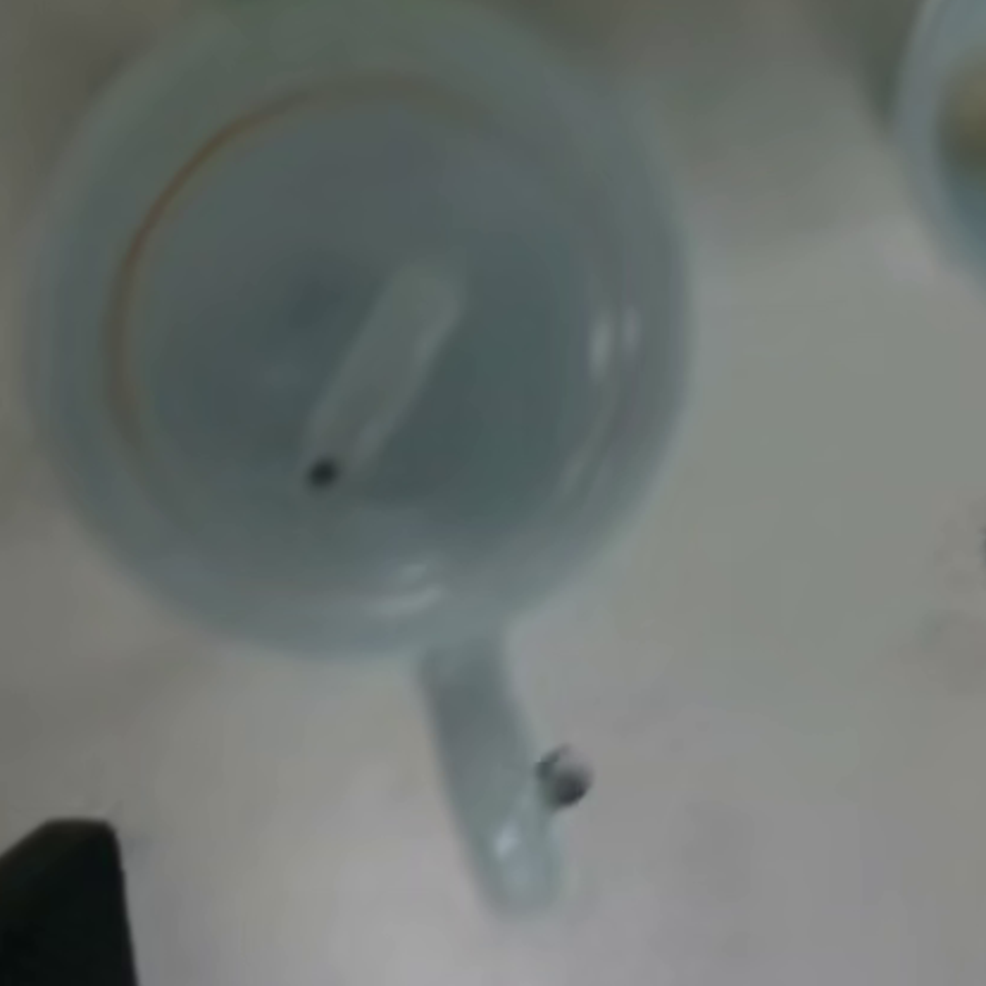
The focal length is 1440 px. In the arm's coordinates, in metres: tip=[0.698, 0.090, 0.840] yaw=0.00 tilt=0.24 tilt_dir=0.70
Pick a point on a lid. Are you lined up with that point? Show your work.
Lid: pixel (375, 353)
Spot straight below the gripper: (492, 547)
Offset right in the image ≈ -0.019 m
Offset up in the image ≈ 0.041 m
Image right, in the arm's axes = (cos(yaw), sin(yaw)) = (cos(0.00), sin(0.00)) = (1.000, 0.000)
Image up, in the arm's axes = (-sin(yaw), cos(yaw)) = (0.000, 1.000)
Move = offset right · image right + offset up · image up = -0.019 · (1.000, 0.000) + 0.041 · (0.000, 1.000) = (-0.019, 0.041) m
New position = tip + move = (0.698, 0.090) + (-0.019, 0.041) = (0.679, 0.131) m
Distance to move = √((-0.019)² + 0.041²) = 0.045 m
Lined up (within 0.02 m)? 0.045 ≥ 0.02, so no
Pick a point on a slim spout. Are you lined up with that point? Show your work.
Slim spout: pixel (496, 794)
Spot straight below the gripper: (492, 547)
Offset right in the image ≈ -0.008 m
Offset up in the image ≈ -0.009 m
Image right, in the arm's axes = (cos(yaw), sin(yaw)) = (cos(0.00), sin(0.00)) = (1.000, 0.000)
Image up, in the arm's axes = (-sin(yaw), cos(yaw)) = (0.000, 1.000)
Move = offset right · image right + offset up · image up = -0.008 · (1.000, 0.000) + (-0.009) · (0.000, 1.000) = (-0.008, -0.009) m
New position = tip + move = (0.698, 0.090) + (-0.008, -0.009) = (0.690, 0.081) m
Distance to move = √((-0.008)² + (-0.009)²) = 0.012 m
Lined up (within 0.02 m)? 0.012 < 0.02, so yes
